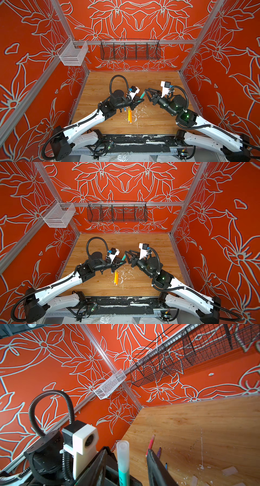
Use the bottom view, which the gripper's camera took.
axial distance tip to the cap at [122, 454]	0.3 in.
